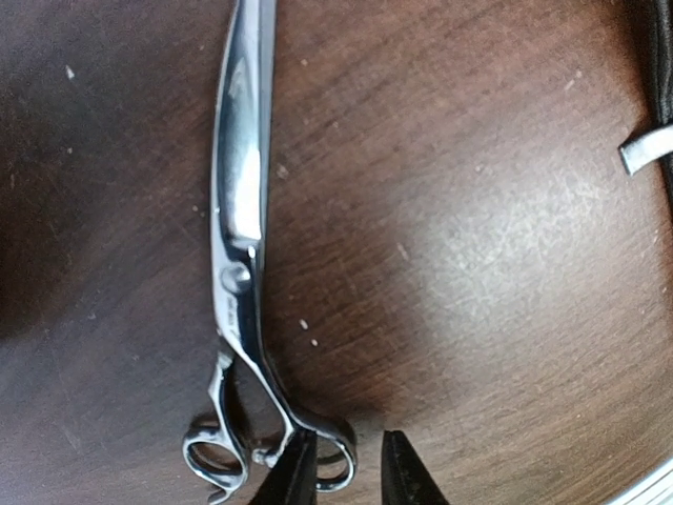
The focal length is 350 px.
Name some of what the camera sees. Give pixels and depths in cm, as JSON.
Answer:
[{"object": "worktop", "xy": [473, 263], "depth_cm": 8.3}]

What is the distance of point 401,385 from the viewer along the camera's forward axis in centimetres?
9.5

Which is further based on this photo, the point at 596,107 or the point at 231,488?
the point at 231,488

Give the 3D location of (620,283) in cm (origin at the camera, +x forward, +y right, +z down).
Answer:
(8.6, 8.4, 0.6)

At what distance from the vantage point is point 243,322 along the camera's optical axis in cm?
8.4

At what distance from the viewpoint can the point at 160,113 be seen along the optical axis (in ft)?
0.231

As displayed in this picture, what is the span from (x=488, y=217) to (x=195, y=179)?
7.0cm

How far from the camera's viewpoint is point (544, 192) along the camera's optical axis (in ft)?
0.254

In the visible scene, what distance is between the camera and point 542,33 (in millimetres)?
64

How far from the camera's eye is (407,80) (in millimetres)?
69

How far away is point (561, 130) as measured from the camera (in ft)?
0.237

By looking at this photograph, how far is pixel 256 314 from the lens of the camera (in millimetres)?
84

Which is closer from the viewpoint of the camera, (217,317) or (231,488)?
(217,317)

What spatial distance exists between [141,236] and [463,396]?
100 mm

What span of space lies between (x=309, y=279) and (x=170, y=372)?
53 millimetres

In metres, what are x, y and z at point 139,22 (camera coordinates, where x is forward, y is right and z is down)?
(0.062, -0.050, -0.059)

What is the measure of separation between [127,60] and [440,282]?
0.314 feet

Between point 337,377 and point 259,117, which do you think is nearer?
point 259,117
